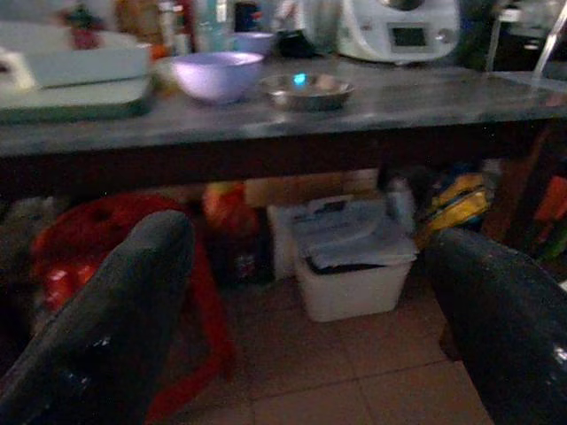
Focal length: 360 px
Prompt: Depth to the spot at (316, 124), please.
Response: I'd estimate 50 centimeters.

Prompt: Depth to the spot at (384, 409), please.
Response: I'd estimate 87 centimeters.

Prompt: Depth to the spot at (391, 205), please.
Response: I'd estimate 115 centimeters.

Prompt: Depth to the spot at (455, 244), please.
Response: I'd estimate 9 centimeters.

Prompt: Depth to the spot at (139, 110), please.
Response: I'd estimate 51 centimeters.

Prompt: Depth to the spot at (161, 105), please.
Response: I'd estimate 56 centimeters.

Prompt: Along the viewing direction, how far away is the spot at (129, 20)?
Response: Close to 88 centimeters.

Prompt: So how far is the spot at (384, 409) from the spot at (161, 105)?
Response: ~84 centimeters

